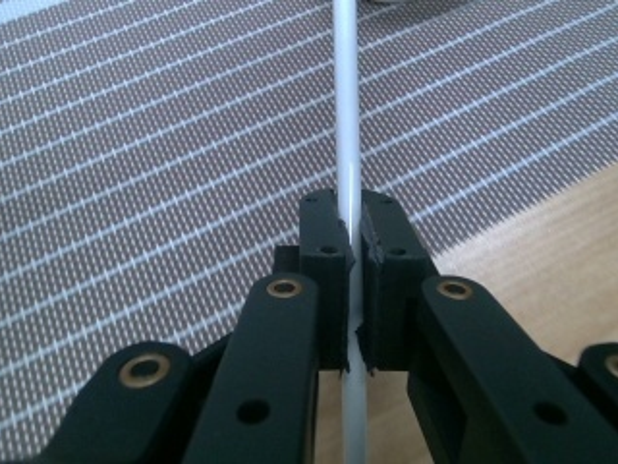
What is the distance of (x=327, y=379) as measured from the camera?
9.4cm

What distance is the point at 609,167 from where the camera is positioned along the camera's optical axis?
126mm

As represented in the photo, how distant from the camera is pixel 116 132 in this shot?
0.138 metres

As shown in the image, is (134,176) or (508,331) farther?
(134,176)

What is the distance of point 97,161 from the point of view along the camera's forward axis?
134 millimetres

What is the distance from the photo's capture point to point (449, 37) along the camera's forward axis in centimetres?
14.8

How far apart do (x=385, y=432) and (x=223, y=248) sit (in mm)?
64

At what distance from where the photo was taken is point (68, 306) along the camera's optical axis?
0.117 m

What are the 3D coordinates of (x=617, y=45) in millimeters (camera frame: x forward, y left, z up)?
(144, -109, 66)

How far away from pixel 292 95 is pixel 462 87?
0.187ft

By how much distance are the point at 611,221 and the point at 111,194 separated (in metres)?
0.150

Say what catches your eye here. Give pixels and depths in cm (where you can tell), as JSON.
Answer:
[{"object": "thin white stick", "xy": [344, 95]}, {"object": "striped mat", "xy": [103, 145], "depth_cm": 13.6}]

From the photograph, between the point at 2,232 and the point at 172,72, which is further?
the point at 172,72

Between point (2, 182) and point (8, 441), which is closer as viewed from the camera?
point (8, 441)

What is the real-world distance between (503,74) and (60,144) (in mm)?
149

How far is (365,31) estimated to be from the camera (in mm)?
150

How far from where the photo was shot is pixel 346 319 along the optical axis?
0.085 metres

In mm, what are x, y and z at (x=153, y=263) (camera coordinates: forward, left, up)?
(120, 44, -9)
